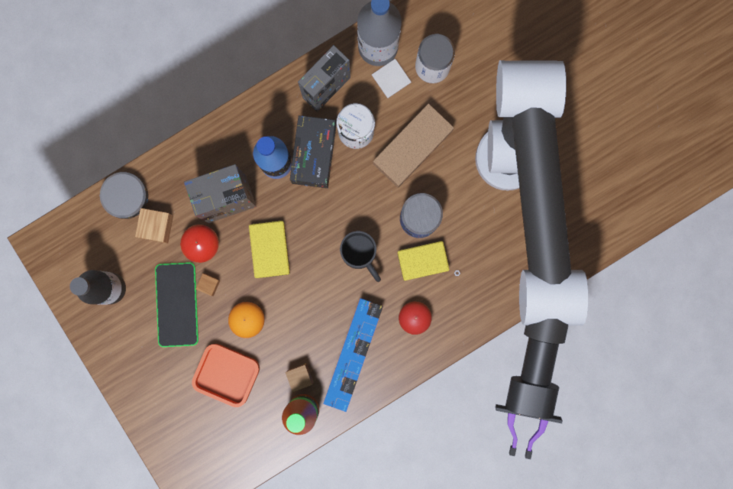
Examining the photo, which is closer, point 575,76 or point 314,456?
point 575,76

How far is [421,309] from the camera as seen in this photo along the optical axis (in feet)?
6.727

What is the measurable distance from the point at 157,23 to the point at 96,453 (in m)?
1.060

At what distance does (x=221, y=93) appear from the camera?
108.82 inches

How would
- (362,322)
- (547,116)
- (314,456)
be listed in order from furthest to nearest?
(314,456) > (362,322) > (547,116)

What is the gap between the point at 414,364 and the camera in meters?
2.096

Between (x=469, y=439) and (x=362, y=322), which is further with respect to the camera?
(x=469, y=439)

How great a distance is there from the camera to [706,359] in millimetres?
2730

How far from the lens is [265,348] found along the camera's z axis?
209.7 cm

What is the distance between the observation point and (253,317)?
2.042 m

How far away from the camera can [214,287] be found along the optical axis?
2071mm

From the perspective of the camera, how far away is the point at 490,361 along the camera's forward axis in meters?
2.730

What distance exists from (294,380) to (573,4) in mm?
878

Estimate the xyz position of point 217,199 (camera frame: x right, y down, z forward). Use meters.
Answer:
(-0.257, -0.077, 1.938)

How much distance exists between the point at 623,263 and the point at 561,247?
0.959m

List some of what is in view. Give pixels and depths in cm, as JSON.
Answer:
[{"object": "can", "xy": [124, 195], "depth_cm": 207.7}, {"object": "box", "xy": [220, 194], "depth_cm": 193.8}]

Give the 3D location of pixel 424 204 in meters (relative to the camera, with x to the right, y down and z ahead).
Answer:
(0.104, -0.071, 2.001)

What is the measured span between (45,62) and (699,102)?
1569 mm
